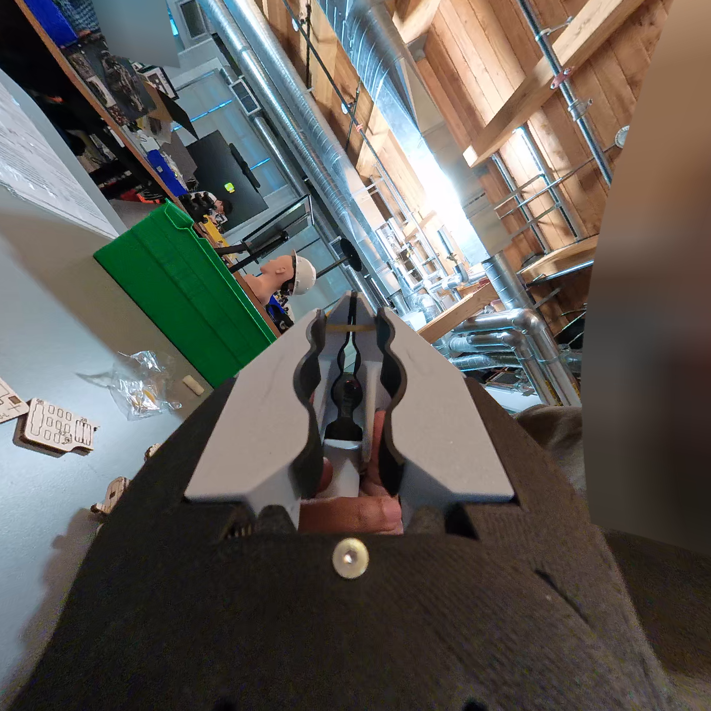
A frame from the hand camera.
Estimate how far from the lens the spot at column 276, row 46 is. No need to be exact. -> 431 centimeters
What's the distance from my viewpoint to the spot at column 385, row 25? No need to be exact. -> 227 centimeters
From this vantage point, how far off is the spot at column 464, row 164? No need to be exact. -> 251 centimeters
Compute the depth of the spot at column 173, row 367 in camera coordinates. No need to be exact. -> 28 centimeters
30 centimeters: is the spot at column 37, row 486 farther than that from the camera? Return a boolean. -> false
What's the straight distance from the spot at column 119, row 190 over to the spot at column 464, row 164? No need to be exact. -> 297 centimeters
